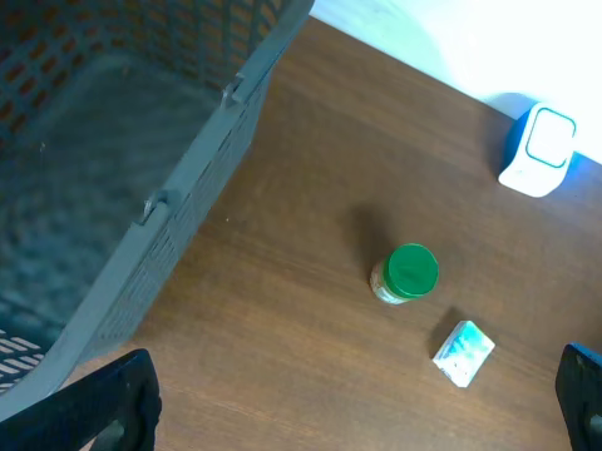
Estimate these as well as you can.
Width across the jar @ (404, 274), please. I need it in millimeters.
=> About 64 mm.
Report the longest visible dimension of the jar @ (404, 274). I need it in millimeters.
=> About 95 mm.
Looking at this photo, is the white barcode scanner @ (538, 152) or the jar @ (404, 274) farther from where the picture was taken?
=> The white barcode scanner.
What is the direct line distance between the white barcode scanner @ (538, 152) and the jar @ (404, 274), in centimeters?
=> About 31.8 cm.
